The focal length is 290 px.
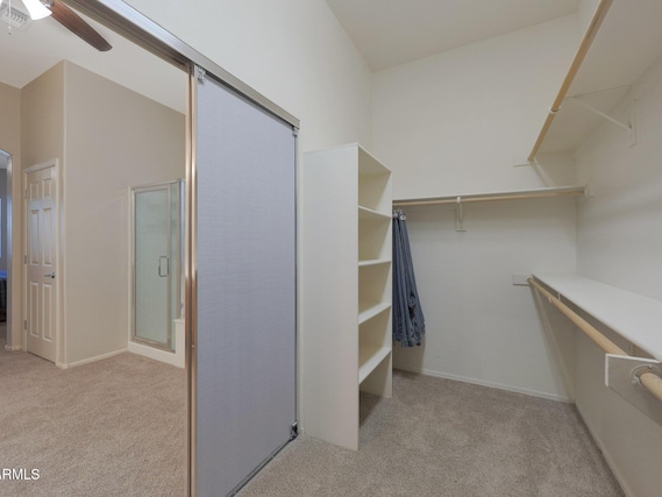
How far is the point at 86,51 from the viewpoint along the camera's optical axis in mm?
2316

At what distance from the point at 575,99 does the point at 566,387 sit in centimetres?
212

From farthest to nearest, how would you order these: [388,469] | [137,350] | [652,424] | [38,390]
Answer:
[137,350], [38,390], [388,469], [652,424]

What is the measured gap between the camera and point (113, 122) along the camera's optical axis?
267 cm

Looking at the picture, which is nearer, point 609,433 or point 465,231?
point 609,433

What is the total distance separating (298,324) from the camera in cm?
184

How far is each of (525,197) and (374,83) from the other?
1898 mm

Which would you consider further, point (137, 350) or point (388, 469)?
point (137, 350)

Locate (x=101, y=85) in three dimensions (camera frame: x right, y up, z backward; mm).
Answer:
(-2127, 1510, -2624)

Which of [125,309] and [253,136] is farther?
[125,309]

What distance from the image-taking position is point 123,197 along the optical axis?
110 inches

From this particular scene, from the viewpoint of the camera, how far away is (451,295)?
8.72ft

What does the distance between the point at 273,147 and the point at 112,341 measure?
260cm

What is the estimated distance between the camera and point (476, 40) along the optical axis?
2528 mm

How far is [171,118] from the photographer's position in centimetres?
245

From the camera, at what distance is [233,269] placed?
1360 millimetres

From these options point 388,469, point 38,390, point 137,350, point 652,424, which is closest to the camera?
point 652,424

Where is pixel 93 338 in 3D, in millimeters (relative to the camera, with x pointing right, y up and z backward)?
(-2268, -855, -2700)

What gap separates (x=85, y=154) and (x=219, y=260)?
249 cm

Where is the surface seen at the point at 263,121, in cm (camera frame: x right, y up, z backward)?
(-37, 69, -156)

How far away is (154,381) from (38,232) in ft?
6.69

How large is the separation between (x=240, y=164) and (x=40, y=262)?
292 centimetres

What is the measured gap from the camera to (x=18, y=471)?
1445mm
